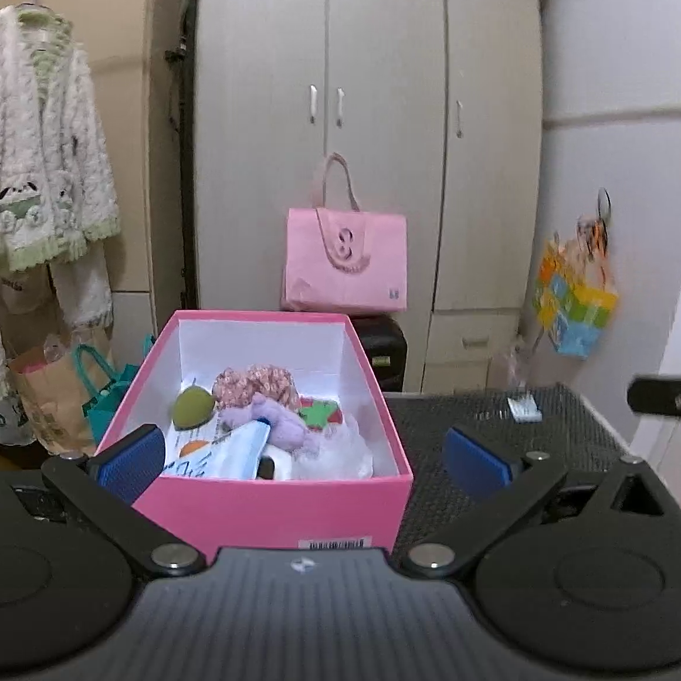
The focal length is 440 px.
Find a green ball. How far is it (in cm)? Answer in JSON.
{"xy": [195, 405], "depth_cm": 46.2}
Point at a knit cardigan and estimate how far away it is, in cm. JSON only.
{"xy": [29, 190], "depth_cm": 81.9}
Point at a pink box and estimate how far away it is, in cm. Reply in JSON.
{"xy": [322, 352], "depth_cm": 52.5}
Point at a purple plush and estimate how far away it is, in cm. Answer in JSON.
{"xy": [289, 434], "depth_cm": 35.5}
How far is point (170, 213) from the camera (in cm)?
137.9
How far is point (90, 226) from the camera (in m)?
1.071
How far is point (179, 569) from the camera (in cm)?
5.5
